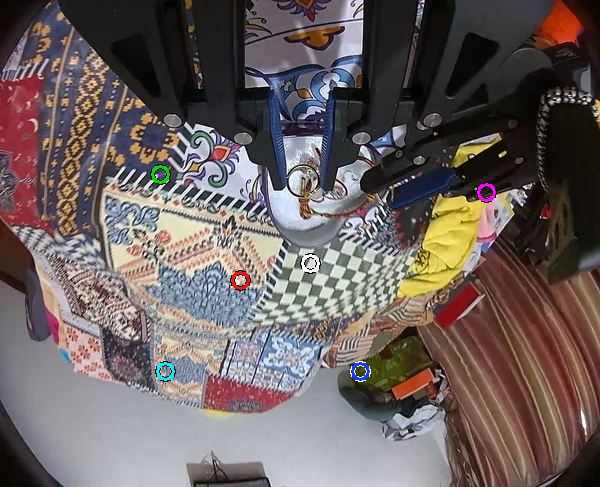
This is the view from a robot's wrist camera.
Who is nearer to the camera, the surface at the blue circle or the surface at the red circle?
The surface at the red circle.
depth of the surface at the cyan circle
418 millimetres.
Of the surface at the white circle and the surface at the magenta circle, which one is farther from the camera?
The surface at the white circle.
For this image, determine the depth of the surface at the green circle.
145 millimetres.
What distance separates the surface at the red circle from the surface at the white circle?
76 millimetres.
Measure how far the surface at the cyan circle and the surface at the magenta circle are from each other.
665 millimetres.
